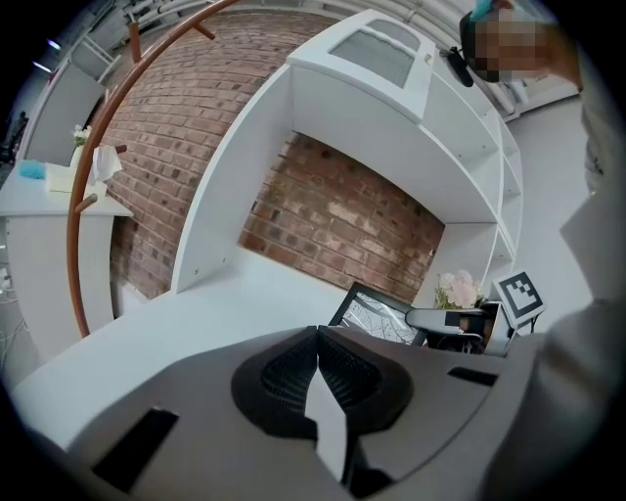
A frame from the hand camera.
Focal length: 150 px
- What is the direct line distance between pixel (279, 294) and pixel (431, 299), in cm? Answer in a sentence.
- The direct distance between pixel (279, 294) and pixel (431, 299) works out to 54.6 centimeters.
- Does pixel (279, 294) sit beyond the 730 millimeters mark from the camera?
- no
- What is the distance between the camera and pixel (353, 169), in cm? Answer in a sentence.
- In this image, the depth of pixel (353, 169) is roughly 51.8 centimeters.
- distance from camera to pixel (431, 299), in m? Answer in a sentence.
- Along the camera's viewing axis, pixel (431, 299) is 0.453 meters out.
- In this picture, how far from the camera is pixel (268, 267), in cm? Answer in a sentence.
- The range from the camera to pixel (268, 267) is 45.6 centimeters.
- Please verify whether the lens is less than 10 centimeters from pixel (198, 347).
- no
